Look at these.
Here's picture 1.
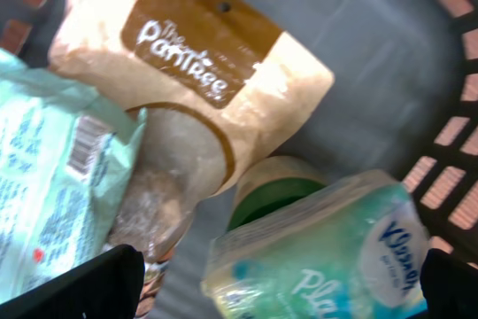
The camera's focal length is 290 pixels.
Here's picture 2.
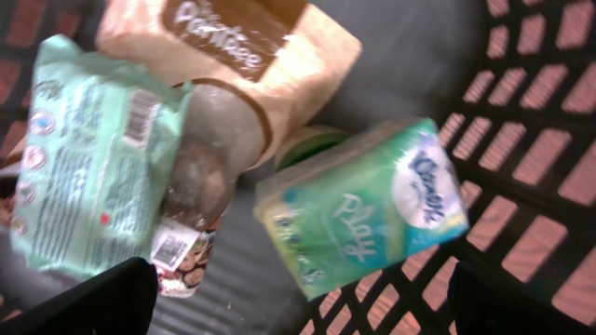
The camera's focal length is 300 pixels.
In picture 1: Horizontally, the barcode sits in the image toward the left.
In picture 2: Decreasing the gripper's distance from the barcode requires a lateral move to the left.
